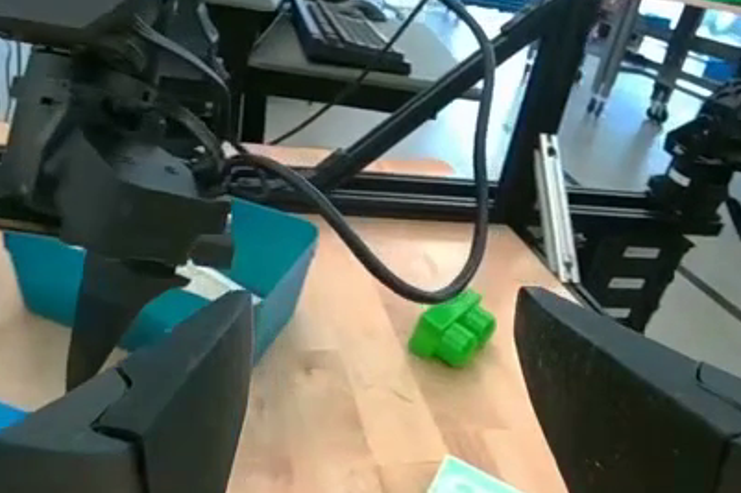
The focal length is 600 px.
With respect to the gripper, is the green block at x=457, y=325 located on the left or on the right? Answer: right
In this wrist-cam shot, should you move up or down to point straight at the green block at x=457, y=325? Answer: down
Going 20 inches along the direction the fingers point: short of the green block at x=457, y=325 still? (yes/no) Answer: no
